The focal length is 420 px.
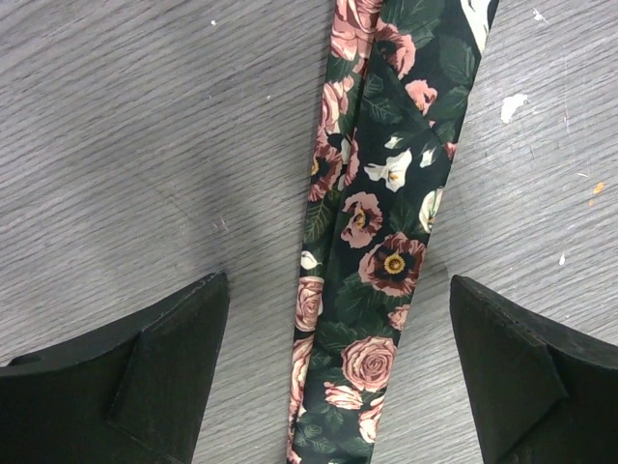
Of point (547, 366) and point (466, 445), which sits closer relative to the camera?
point (547, 366)

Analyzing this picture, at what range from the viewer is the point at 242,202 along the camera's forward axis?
5.66 inches

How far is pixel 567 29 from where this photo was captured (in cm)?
12.4

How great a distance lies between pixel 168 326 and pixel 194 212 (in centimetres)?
5.2

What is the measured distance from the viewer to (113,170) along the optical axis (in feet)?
0.46

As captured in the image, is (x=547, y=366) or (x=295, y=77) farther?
(x=295, y=77)

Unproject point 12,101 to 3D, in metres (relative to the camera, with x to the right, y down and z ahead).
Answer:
(-0.089, -0.040, 0.133)

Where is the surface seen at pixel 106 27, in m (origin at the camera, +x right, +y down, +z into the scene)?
(-0.059, -0.059, 0.126)

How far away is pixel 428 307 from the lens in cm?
15.8

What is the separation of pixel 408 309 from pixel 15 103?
140mm

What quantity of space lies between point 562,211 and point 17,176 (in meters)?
0.19

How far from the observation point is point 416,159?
4.80 inches

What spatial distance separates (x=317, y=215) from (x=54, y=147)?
3.37 inches

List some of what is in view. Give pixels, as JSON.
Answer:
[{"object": "tie", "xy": [370, 243]}]

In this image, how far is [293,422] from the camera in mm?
170

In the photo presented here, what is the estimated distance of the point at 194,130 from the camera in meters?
0.14

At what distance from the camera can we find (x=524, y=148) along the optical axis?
0.14 m

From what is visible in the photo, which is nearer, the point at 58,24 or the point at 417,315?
the point at 58,24
